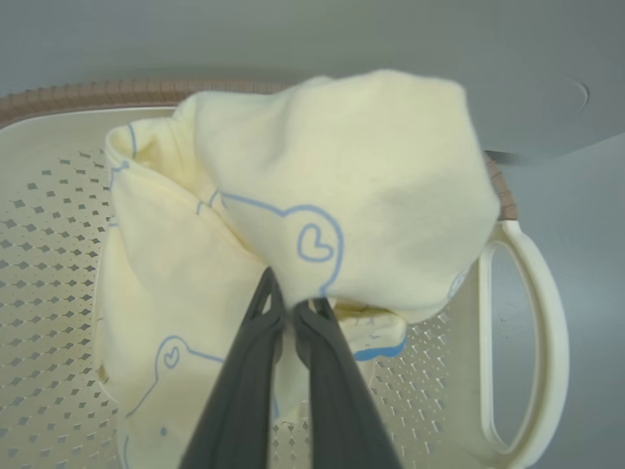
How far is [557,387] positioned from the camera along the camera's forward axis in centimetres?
11.4

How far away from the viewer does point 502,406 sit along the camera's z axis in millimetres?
321

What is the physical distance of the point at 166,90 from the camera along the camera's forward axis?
138mm

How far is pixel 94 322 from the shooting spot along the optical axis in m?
0.224

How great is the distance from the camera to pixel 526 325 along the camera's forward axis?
0.329 m

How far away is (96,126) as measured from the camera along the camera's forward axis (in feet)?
0.497

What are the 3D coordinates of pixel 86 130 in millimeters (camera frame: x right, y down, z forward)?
(-116, -54, 155)

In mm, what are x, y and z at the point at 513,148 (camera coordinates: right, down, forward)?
(177, -76, 288)

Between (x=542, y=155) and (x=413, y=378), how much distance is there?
0.939 feet

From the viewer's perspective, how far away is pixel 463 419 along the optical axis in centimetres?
15.5

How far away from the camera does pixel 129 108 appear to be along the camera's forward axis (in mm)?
143
